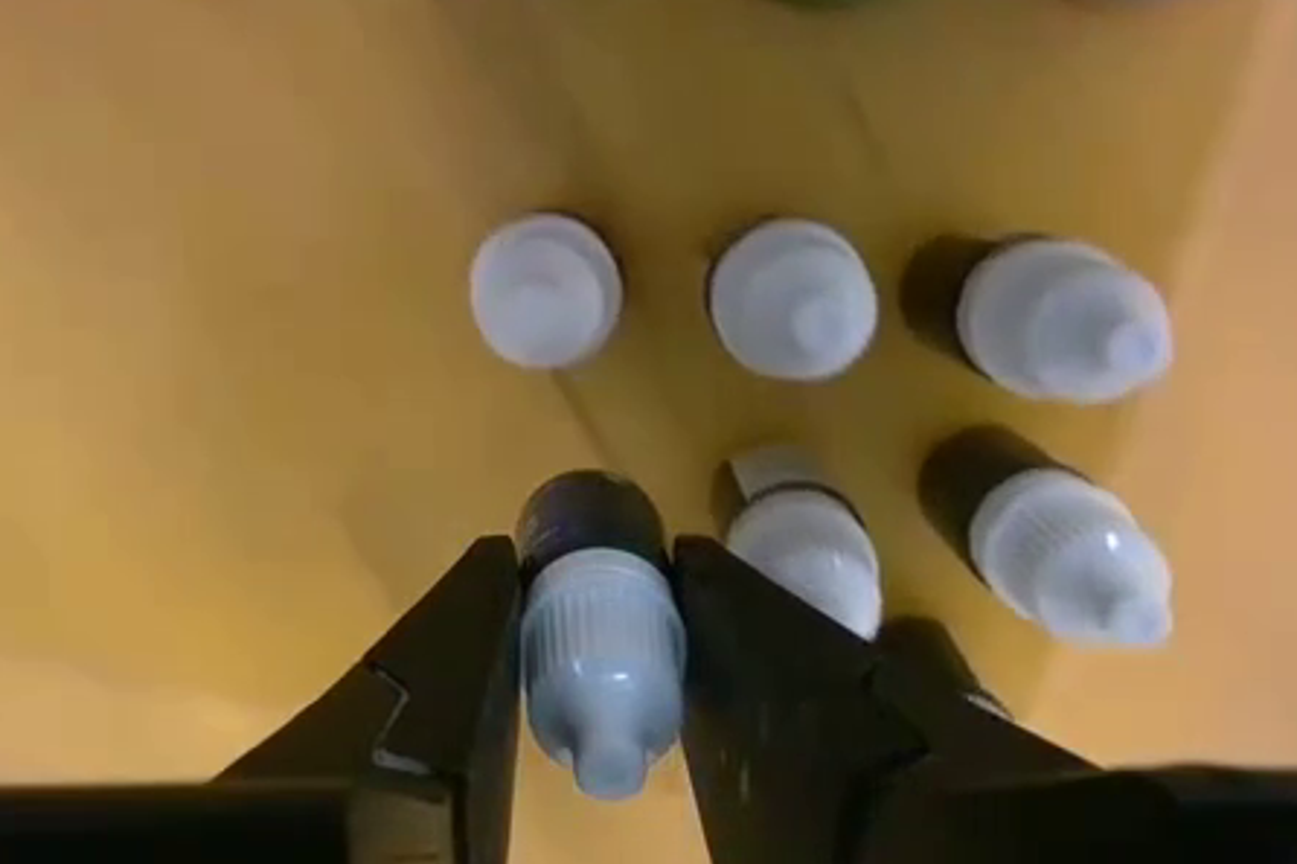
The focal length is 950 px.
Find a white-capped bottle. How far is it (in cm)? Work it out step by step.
Position in the image: (1054, 545)
Opposite edges: (1010, 605), (1089, 483)
Size in the image = sqrt((1089 - 1010)**2 + (605 - 483)**2) = 145 px
Physical size ~ 1.7 cm
Distance from the camera = focal length * physical size / size in the image = 950 * 1.7 / 145 = 11.1 cm
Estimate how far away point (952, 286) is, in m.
0.121
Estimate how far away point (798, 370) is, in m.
0.102
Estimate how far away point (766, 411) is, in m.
0.145
